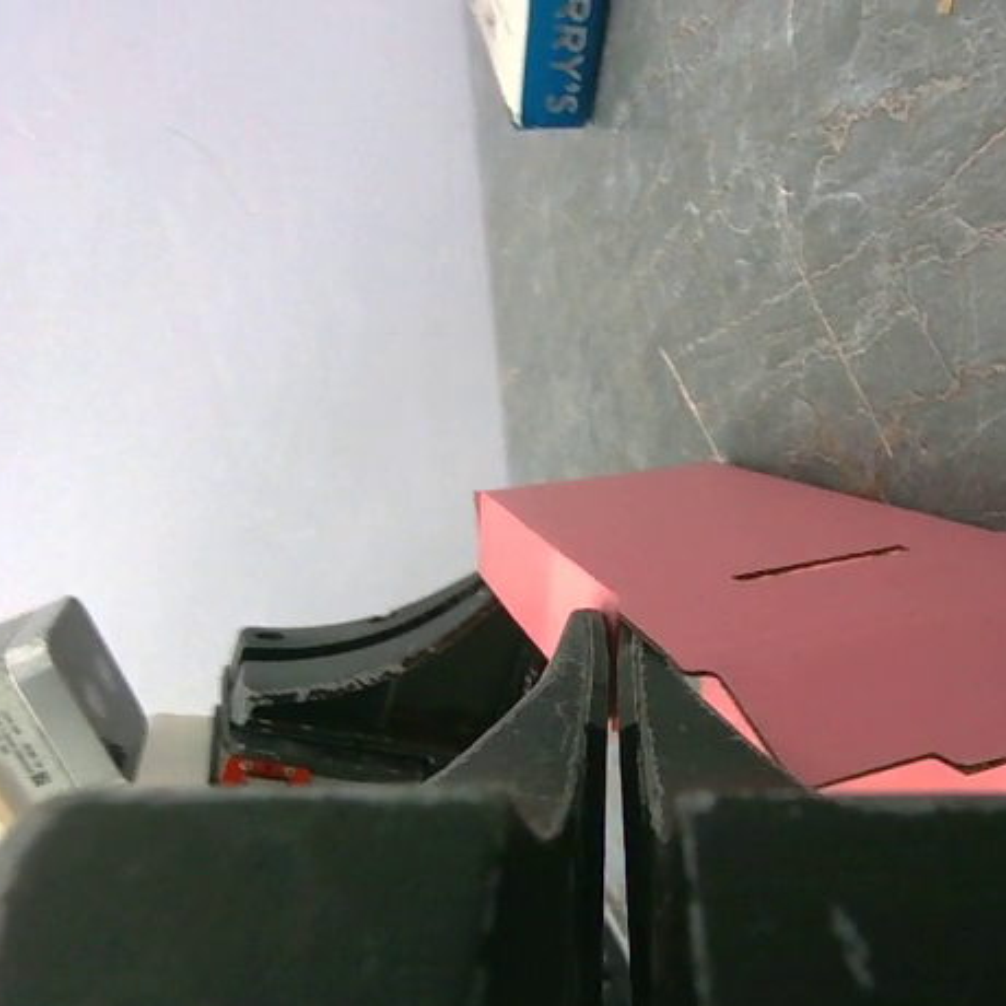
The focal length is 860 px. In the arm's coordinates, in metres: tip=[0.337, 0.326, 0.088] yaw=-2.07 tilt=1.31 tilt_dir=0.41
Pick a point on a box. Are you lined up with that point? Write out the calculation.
Box: pixel (545, 42)
Where the gripper would land, going straight down: (973, 582)
Gap right in the image ≈ -0.218 m
Gap up in the image ≈ 0.154 m
Image right, in the arm's axes = (cos(yaw), sin(yaw)) = (cos(-2.07), sin(-2.07)) = (-0.479, -0.878)
Image up, in the arm's axes = (-sin(yaw), cos(yaw)) = (0.878, -0.479)
Move = gap right * image right + gap up * image up = -0.218 * (-0.479, -0.878) + 0.154 * (0.878, -0.479) = (0.240, 0.118) m
New position = tip + move = (0.337, 0.326) + (0.240, 0.118) = (0.577, 0.444) m
Distance to move = sqrt(0.240^2 + 0.118^2) = 0.267 m
Lined up (within 0.02 m)? 0.267 >= 0.02, so no
